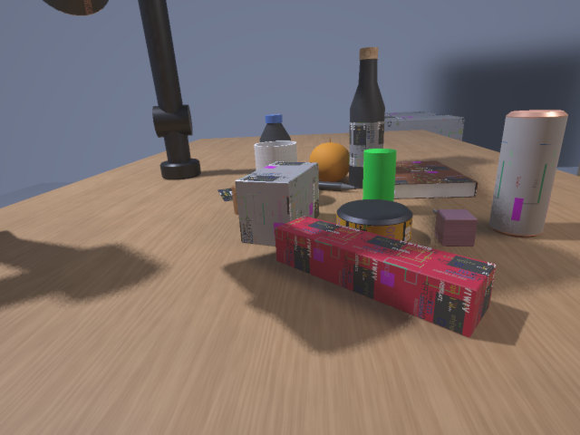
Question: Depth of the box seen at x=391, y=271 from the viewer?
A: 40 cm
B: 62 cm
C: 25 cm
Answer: C

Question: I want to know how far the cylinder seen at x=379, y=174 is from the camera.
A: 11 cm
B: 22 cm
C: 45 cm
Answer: C

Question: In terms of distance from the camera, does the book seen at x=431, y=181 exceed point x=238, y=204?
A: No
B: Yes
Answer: B

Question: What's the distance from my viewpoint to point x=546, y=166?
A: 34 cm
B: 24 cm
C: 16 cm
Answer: A

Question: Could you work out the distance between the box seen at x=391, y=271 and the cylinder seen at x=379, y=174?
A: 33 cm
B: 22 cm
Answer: B

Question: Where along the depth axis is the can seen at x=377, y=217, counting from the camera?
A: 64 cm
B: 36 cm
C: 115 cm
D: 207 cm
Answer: B

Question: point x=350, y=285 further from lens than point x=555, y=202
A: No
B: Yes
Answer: A

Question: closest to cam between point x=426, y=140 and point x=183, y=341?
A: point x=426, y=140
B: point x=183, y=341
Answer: B

